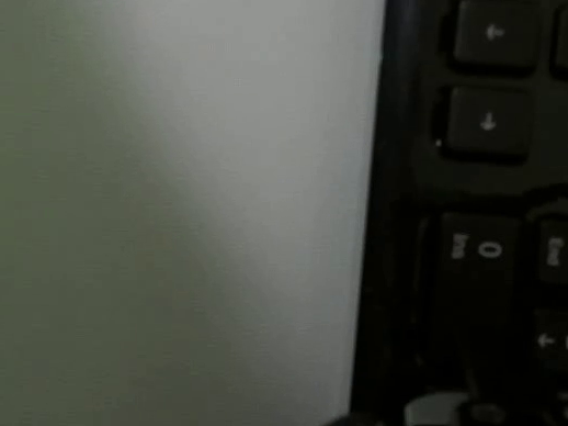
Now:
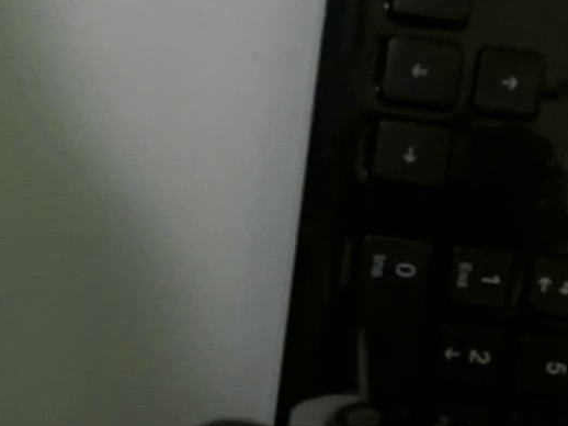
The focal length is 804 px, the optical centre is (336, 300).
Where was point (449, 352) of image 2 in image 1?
[542, 339]
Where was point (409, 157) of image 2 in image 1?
[487, 125]
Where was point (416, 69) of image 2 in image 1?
[490, 31]
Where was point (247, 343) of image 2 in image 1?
[313, 344]
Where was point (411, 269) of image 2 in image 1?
[496, 248]
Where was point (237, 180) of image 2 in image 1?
[297, 167]
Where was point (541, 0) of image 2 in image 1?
out of view
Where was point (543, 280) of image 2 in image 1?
out of view
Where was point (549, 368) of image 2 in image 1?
out of view
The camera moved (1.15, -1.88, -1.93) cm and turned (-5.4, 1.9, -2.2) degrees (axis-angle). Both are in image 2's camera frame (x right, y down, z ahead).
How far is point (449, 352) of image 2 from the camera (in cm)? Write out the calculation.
Match in image 1: (542, 339)
Lens distortion: small
Corrected for the turn = (542, 339) rotated by (5.4, -1.9, 2.2) degrees = (514, 270)
Parallax in y = 270 - 352 = -82 px
Pixels from centre = 270 - 300 = -30 px
Depth = (focal length * move down - pixels from centre * move ahead) / parallax = (804 * (-1.88) - (-30) * (-1.93)) / (-82) = (-1511.52 - 57.9) / (-82) = -1569.42 / (-82) = 19.1 cm
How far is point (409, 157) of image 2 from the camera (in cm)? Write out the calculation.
Match in image 1: (487, 125)
Lens distortion: small
Corrected for the turn = (487, 125) rotated by (5.4, -1.9, 2.2) degrees = (471, 51)
Parallax in y = 51 - 157 = -106 px
Pixels from centre = 51 - 300 = -249 px
Depth = (focal length * move down - pixels from centre * move ahead) / parallax = (804 * (-1.88) - (-249) * (-1.93)) / (-106) = (-1511.52 - 480.57) / (-106) = -1992.09 / (-106) = 18.8 cm
